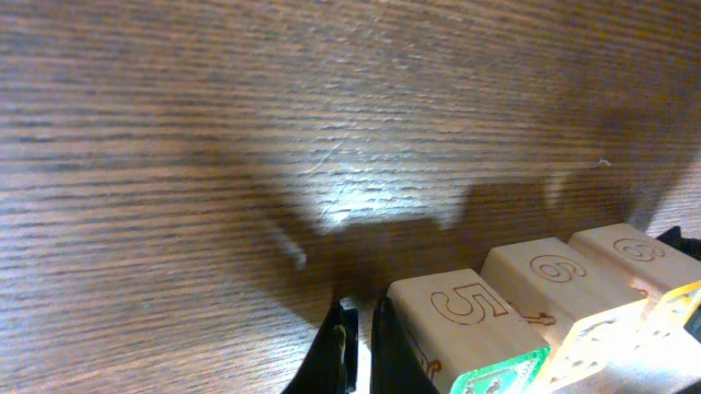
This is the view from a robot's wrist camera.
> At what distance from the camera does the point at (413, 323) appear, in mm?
I'd say 87 mm.
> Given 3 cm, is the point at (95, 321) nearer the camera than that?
no
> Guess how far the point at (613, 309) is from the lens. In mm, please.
It's 90 mm away.
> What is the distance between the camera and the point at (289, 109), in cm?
The point at (289, 109) sits about 6.7 cm away.
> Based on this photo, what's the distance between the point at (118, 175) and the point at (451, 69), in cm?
About 6.8 cm apart.
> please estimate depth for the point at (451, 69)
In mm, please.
It's about 76 mm away.
